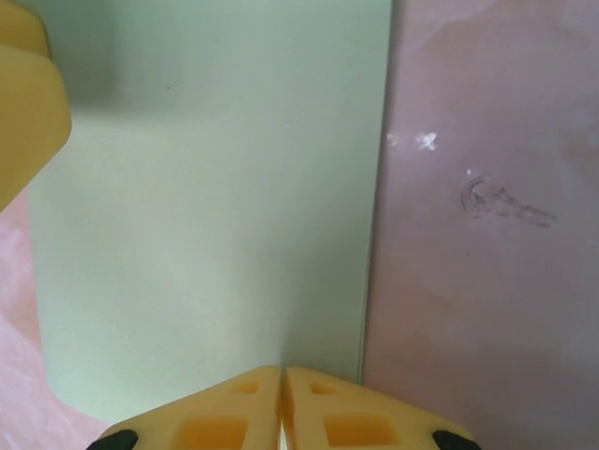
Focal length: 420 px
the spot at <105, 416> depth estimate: 122 mm
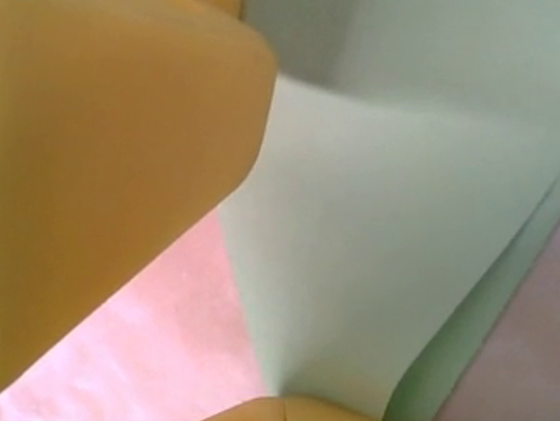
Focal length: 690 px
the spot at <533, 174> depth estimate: 70 mm
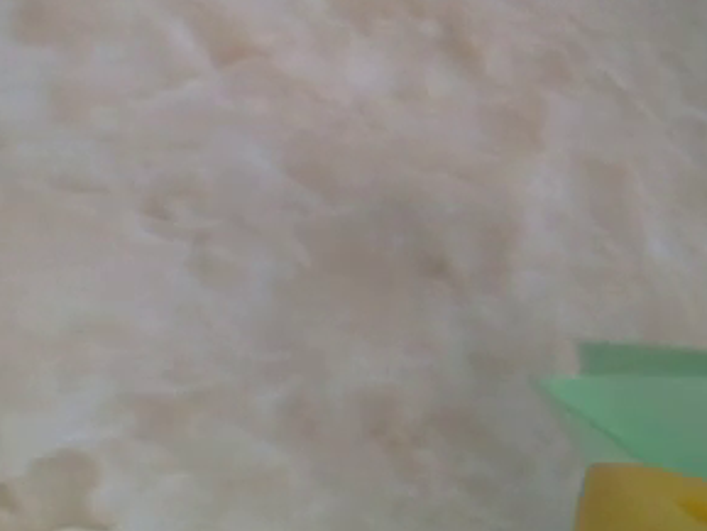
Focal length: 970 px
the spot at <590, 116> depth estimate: 589 mm
